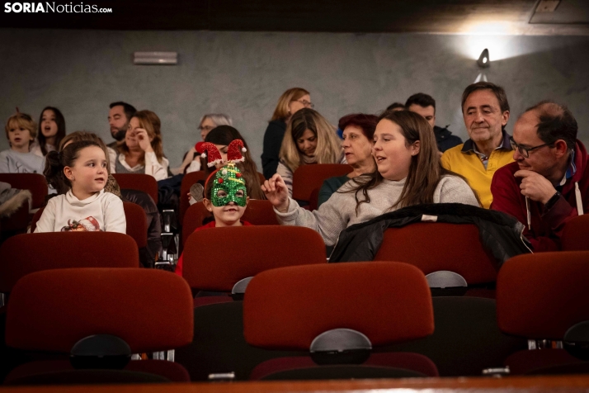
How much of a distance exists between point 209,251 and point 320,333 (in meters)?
0.67

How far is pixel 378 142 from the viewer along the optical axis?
115 inches

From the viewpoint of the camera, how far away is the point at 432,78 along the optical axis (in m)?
7.09

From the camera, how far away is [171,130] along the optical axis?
699 centimetres

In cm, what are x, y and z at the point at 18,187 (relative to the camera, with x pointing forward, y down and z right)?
(428, -5, -163)

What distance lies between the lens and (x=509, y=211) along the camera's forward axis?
2.77 metres

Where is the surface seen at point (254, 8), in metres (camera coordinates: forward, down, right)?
(6.58, -1.70, -0.36)

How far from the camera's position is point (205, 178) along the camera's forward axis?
12.4ft

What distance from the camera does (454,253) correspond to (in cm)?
228

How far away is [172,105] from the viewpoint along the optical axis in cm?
699

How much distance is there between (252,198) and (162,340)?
196cm

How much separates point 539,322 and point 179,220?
291 cm

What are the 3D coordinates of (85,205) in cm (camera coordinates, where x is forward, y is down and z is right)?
(320, 4, -92)

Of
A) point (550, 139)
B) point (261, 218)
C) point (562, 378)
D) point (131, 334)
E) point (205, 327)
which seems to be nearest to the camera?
point (562, 378)

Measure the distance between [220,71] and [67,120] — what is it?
1.53 meters

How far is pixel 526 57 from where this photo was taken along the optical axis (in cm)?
711

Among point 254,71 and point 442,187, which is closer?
point 442,187

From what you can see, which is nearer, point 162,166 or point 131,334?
point 131,334

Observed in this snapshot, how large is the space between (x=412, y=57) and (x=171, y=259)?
4239 mm

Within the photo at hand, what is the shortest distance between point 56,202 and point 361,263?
1869 millimetres

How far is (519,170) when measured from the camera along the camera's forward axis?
108 inches

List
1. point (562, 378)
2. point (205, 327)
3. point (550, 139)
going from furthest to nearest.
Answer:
point (550, 139)
point (205, 327)
point (562, 378)
